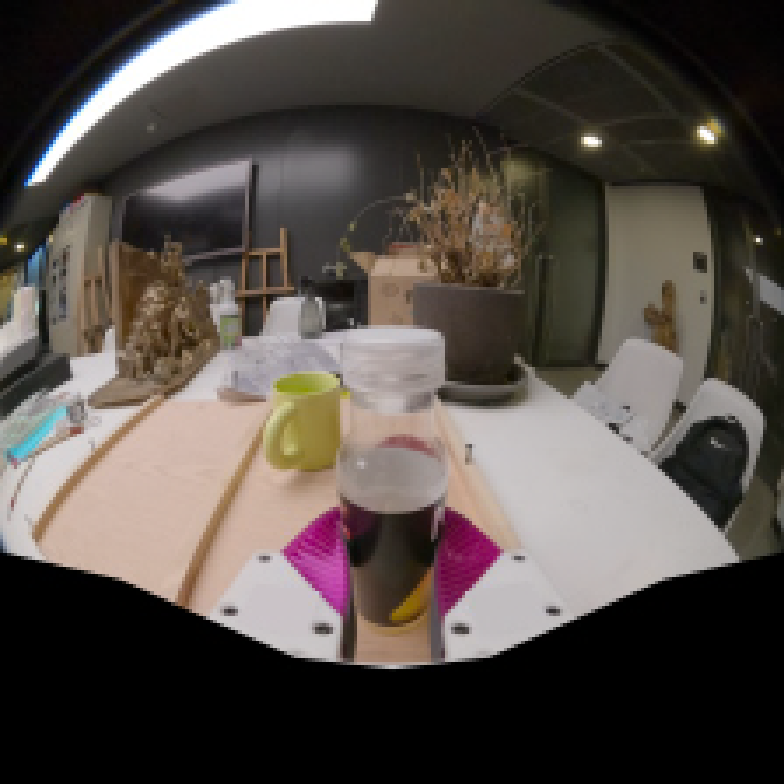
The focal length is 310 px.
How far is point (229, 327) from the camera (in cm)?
80.2
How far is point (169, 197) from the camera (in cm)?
171.2
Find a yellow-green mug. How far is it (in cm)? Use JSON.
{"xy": [302, 428], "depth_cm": 31.6}
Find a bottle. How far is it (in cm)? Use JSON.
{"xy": [393, 460], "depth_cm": 10.1}
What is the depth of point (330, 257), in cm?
233.0
